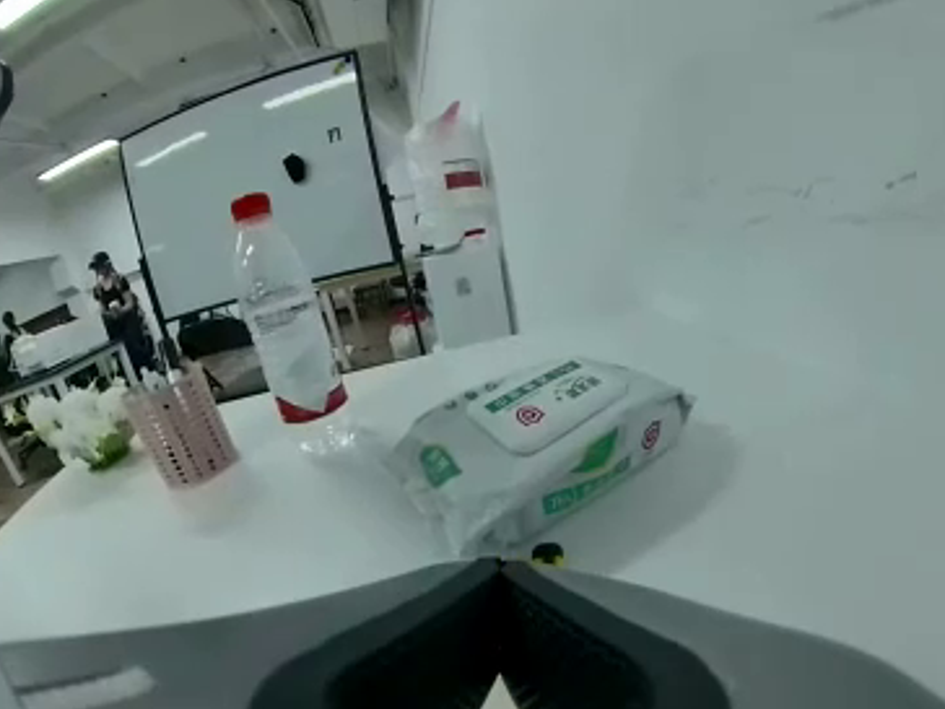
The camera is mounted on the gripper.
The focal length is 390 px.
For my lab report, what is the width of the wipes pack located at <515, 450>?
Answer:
approx. 9.2 cm
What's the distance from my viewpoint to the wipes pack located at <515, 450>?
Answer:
approx. 21.2 cm
